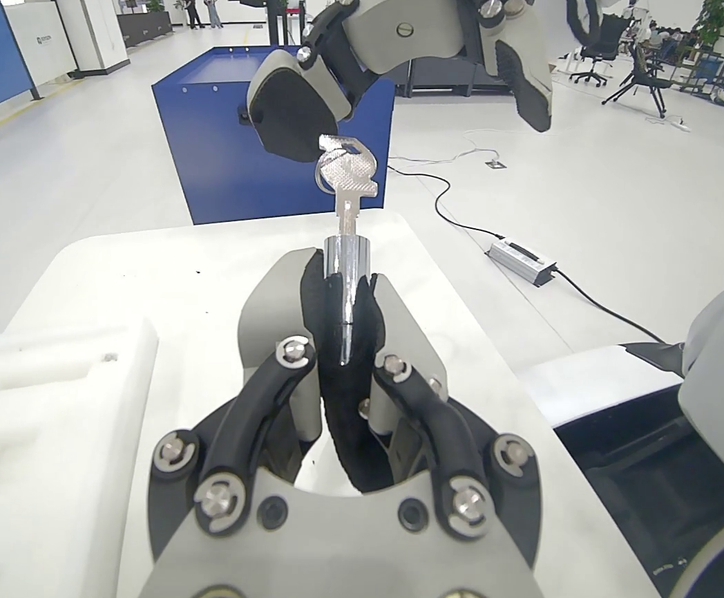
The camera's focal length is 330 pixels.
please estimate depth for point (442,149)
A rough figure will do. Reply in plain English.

Depth: 2635 mm.

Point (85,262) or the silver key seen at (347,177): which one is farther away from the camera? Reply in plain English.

Point (85,262) is farther.

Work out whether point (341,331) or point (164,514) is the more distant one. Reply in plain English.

Point (341,331), it's more distant.

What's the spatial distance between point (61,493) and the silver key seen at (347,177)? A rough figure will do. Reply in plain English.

Around 306 mm.

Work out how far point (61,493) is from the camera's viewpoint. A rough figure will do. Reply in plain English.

That's 225 mm.

